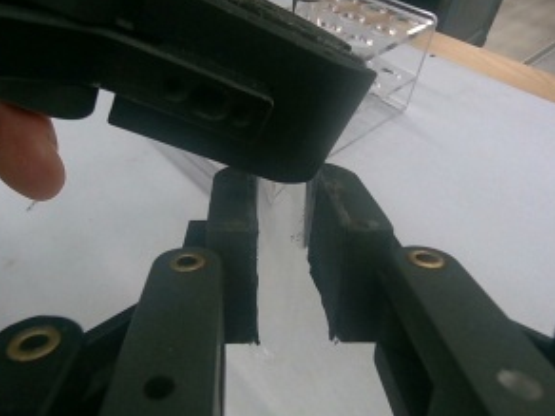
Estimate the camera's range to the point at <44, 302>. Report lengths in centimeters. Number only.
18.9
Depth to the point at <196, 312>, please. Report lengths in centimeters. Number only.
6.1
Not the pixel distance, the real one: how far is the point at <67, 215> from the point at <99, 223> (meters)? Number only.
0.020
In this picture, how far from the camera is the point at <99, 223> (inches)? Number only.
8.9
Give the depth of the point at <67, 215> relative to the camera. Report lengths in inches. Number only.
8.9
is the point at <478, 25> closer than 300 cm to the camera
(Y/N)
Y
